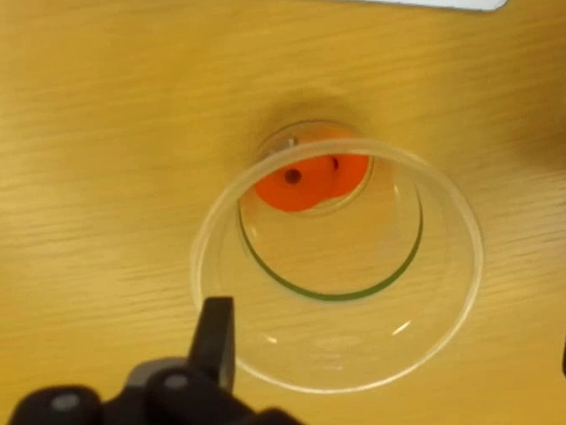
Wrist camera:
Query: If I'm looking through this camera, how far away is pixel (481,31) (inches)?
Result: 10.8 inches.
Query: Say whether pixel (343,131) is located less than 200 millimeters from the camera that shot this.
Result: No.
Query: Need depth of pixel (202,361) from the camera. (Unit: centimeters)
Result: 12.4 centimeters.
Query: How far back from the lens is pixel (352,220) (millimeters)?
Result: 314 millimeters.
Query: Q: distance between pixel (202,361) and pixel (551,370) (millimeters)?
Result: 309 millimeters.
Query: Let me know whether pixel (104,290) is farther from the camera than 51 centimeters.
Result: No.
